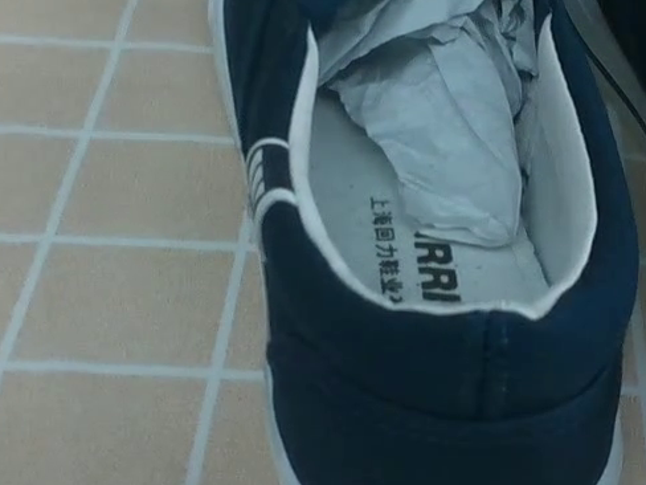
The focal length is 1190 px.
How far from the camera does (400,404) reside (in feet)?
0.600

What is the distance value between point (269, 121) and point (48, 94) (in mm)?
124

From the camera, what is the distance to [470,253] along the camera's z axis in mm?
256

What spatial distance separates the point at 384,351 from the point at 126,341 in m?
0.109

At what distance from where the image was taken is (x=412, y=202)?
0.266 m

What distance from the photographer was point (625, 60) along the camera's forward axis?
12.08 inches

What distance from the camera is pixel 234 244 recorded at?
0.295 m

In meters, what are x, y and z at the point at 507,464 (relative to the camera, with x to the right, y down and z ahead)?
(0.029, 0.035, 0.188)

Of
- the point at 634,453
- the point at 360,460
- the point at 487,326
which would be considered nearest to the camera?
the point at 487,326

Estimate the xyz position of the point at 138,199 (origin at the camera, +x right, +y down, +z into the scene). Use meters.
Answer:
(-0.047, -0.011, 0.307)

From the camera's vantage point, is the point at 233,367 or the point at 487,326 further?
the point at 233,367

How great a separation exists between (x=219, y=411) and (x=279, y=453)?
19 millimetres

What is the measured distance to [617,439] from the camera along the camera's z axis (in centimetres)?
24.9

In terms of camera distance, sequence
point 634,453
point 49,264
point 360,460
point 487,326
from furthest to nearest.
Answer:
1. point 49,264
2. point 634,453
3. point 360,460
4. point 487,326

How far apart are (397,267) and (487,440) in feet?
0.256

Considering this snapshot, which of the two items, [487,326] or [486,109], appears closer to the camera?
[487,326]

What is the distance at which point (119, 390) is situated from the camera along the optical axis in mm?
265

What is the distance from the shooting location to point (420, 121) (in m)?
0.274

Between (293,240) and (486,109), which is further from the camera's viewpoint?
(486,109)

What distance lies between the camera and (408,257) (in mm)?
257

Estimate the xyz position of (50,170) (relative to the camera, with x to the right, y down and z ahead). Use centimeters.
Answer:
(-7.0, -1.9, 31.5)

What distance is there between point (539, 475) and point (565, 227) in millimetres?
56

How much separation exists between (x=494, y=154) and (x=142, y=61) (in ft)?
0.410
